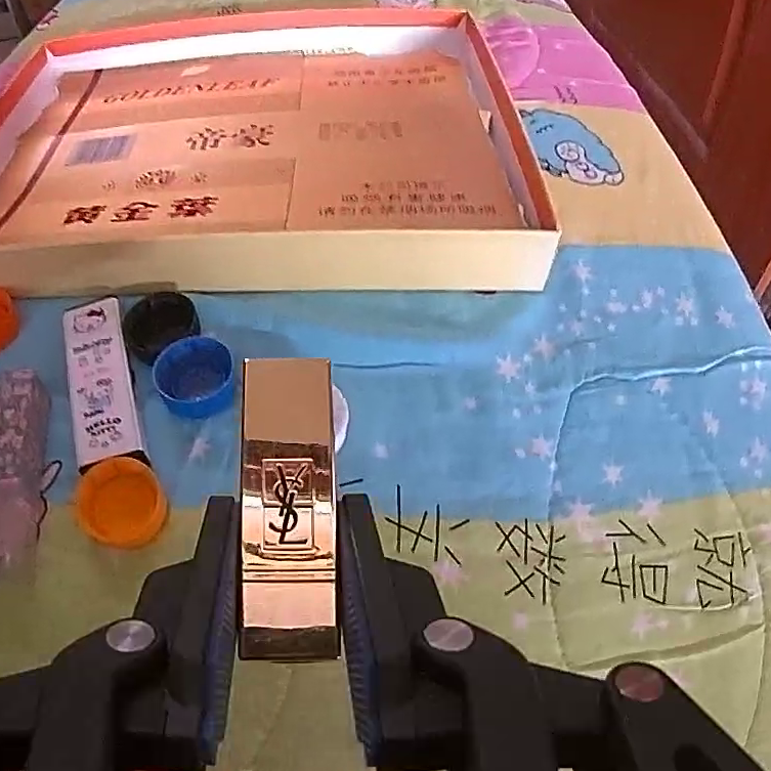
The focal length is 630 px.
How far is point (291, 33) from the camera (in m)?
0.382
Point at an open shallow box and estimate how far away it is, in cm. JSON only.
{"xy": [237, 276], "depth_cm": 25.6}
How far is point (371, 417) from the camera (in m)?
0.221
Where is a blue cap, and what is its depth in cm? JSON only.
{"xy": [196, 376], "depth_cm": 23.5}
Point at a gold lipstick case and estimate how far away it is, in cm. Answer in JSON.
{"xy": [287, 507], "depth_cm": 11.0}
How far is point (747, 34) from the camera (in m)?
0.519
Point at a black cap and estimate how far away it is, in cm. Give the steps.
Position in the image: (160, 325)
Edge pixels: (126, 344), (192, 301)
Size in pixels = √((192 − 126)² + (344 − 301)²) = 79 px
Actual size ≈ 3.1 cm
Distance from the camera = focal length × actual size ÷ size in pixels = 630 × 3.1 ÷ 79 = 24.7 cm
